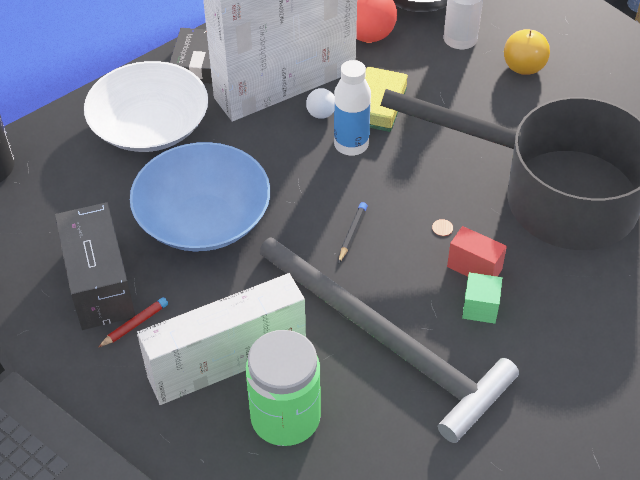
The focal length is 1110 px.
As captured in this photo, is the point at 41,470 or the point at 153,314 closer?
the point at 41,470

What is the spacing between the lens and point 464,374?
1.233 metres

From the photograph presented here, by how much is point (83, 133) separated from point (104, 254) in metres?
0.279

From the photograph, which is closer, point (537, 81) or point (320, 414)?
point (320, 414)

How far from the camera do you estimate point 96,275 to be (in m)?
1.232

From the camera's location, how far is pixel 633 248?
1.344 m

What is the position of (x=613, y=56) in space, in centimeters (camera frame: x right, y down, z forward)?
(41.3, -25.8, 156.0)

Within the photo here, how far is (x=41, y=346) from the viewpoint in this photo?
1259 millimetres

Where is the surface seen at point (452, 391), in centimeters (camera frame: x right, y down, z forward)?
(14.4, 16.4, 120.1)

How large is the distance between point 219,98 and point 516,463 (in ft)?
2.080

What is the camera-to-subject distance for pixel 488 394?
3.898 feet

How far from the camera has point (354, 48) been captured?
150.8 centimetres

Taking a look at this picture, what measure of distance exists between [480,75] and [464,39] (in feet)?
0.198

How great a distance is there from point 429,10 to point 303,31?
24.4cm

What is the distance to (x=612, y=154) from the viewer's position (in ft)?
4.641

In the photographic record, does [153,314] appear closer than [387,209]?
Yes

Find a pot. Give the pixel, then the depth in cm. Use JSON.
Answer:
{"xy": [565, 161], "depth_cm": 142.9}

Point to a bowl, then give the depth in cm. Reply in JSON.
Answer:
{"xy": [146, 106], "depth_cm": 149.6}

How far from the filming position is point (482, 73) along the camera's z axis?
1.539 m
